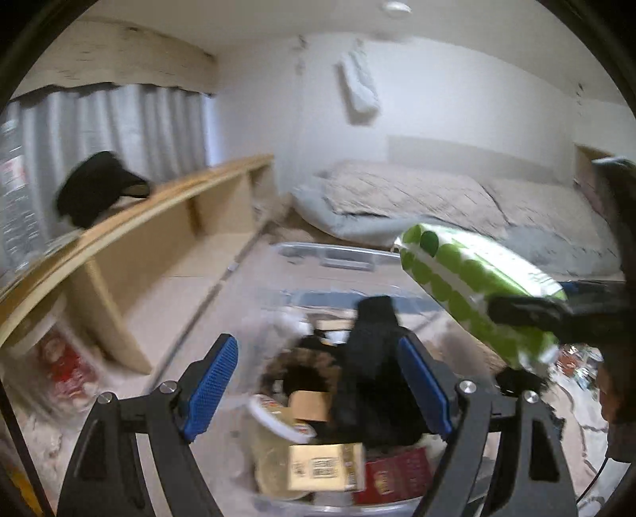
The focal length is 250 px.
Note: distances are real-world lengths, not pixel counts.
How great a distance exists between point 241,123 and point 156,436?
4.246 feet

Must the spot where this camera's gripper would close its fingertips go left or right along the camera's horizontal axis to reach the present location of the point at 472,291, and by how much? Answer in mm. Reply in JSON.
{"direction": "right", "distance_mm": 111}

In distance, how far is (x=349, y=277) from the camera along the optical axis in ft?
2.276

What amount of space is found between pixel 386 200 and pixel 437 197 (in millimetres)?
191

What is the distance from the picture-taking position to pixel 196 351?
1.512ft

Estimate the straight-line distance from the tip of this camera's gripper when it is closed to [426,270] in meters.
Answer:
0.116

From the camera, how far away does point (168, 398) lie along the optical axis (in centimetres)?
6.5

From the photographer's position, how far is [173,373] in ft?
1.333

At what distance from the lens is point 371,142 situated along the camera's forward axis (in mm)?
1021

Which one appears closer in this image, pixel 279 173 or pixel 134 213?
pixel 134 213

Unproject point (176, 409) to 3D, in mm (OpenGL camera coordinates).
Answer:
(-47, -46, -63)

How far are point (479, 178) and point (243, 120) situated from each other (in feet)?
4.112

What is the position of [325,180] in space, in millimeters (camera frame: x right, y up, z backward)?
(38, 340, -852)

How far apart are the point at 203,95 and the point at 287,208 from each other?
767 millimetres

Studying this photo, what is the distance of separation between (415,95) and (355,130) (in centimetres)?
36.5

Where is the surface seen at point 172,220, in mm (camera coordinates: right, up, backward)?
(-516, 191, -762)

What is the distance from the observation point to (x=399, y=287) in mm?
639

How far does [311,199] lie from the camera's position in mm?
724

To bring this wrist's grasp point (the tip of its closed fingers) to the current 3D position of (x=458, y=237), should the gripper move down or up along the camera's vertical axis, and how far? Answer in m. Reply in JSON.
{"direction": "up", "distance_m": 0.066}

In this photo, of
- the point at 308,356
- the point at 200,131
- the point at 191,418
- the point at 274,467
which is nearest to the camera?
the point at 191,418

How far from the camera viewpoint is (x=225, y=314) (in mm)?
569

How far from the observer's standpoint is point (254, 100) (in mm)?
953

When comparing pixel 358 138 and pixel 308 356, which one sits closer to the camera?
pixel 308 356

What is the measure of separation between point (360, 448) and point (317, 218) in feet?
2.093

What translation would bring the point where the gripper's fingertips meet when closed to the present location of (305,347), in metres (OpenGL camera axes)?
(-0.016, -0.078, -0.231)

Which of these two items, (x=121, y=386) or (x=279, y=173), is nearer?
(x=121, y=386)

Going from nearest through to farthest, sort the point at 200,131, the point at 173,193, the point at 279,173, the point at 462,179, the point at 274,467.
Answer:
the point at 274,467
the point at 173,193
the point at 462,179
the point at 200,131
the point at 279,173
